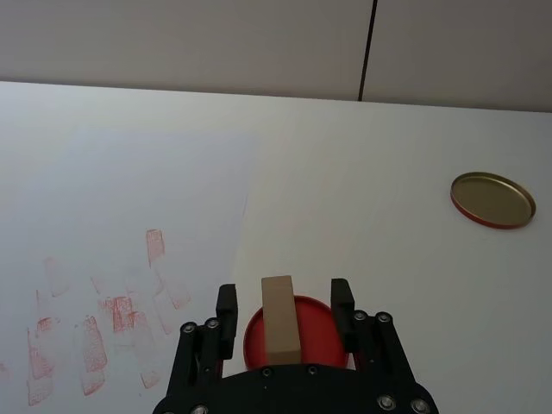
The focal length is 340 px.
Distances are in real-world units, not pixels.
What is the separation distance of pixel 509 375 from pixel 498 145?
26.2cm

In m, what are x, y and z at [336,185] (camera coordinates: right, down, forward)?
(0.062, -0.022, 0.359)

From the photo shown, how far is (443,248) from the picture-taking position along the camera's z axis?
1.015ft

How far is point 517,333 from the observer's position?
0.26m

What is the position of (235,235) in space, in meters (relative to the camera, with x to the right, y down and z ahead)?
(-0.040, 0.027, 0.323)

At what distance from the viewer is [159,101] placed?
1.437ft

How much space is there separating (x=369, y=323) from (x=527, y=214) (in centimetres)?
27.1

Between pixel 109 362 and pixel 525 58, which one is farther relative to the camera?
pixel 525 58

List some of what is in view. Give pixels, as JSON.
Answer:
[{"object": "stamp", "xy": [280, 319]}]

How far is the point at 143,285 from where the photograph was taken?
286mm

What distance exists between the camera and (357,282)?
0.29 metres

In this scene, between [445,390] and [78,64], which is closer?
[445,390]

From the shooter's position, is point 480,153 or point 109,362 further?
point 480,153

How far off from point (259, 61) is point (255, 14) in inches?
2.15

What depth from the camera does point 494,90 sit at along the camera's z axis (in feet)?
1.37

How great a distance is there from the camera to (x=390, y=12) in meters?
0.38

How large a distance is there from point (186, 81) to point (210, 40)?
0.07 metres

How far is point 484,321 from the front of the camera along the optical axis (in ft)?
0.87
